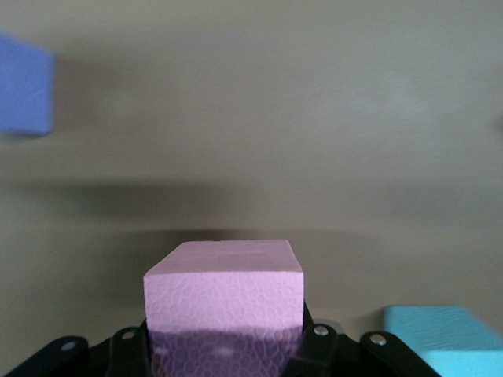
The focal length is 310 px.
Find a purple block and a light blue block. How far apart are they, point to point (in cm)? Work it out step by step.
Purple block: at (23, 82), depth ≈ 20.6 cm
Light blue block: at (444, 340), depth ≈ 20.6 cm
Gap across the image ≈ 33.7 cm
Depth gap = 20.6 - 20.6 = 0.0 cm
Distance = sqrt(gap across the image^2 + depth gap^2) = sqrt(33.7^2 + 0.0^2) = 33.7 cm
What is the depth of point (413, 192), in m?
0.238
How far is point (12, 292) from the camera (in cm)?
26.1
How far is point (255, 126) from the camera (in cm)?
23.4
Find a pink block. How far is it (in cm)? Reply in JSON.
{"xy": [224, 275], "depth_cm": 10.6}
